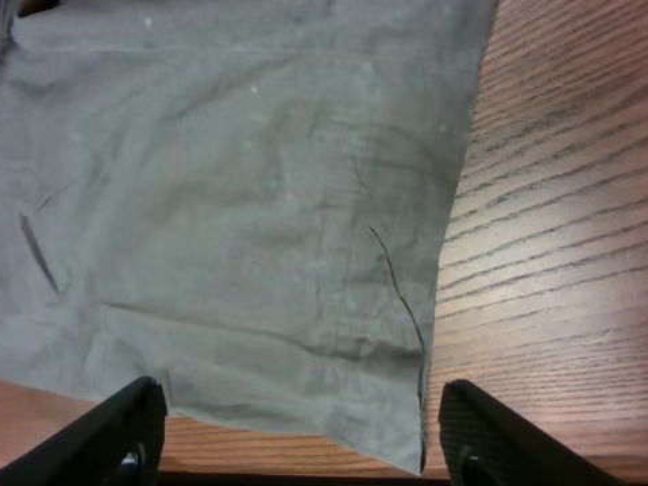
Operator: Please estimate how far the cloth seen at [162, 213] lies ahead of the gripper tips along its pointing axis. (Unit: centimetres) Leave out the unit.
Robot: 16.2
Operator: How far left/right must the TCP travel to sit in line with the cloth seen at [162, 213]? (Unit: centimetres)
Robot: left: 8.0
